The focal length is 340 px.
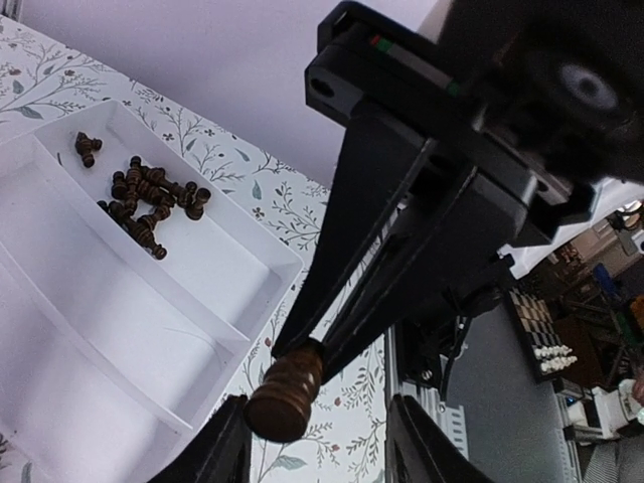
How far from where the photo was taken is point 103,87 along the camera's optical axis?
341mm

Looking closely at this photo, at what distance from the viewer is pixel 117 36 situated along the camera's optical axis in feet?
1.24

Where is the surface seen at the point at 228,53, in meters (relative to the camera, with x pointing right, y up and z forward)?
(-0.120, 0.243, 0.401)

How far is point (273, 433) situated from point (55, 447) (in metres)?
0.18

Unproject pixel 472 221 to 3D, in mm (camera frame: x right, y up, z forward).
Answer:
(39, 4, 81)

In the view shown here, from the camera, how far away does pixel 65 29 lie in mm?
360

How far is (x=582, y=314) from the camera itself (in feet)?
7.66

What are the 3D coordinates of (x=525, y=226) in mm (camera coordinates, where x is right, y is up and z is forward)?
(69, 3, 100)

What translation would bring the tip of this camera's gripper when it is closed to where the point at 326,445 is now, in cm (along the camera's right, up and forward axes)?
(0.6, -12.3, 15.9)

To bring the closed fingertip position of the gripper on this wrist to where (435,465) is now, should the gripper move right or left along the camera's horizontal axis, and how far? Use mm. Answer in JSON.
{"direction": "right", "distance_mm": 23}

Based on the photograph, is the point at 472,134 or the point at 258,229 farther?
the point at 258,229

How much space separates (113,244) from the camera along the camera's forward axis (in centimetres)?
24.2

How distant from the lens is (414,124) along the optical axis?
0.08m

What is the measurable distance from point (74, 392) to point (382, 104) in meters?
0.24

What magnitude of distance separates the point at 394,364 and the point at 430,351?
54mm

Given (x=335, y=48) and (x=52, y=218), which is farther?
(x=52, y=218)

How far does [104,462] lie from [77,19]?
21.94 inches

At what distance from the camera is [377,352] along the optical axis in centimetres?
35.3

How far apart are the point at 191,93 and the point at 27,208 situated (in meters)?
0.28

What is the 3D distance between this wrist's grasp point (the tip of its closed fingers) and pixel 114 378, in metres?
0.17

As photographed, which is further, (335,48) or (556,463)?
(556,463)

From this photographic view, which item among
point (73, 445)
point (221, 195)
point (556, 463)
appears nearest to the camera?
point (73, 445)

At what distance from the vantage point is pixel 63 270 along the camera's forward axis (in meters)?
0.21

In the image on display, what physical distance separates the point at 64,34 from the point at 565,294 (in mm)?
3405

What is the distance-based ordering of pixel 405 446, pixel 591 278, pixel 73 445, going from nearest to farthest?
pixel 405 446, pixel 73 445, pixel 591 278

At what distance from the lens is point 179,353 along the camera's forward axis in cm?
23.2

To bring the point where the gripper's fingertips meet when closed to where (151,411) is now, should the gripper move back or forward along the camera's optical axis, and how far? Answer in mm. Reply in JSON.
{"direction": "forward", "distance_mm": 96}
